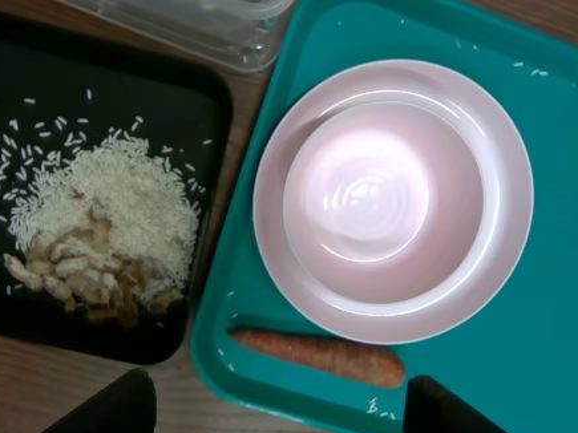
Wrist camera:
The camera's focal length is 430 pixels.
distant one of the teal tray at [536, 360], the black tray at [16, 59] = The teal tray.
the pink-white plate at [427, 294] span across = 18.6 centimeters.
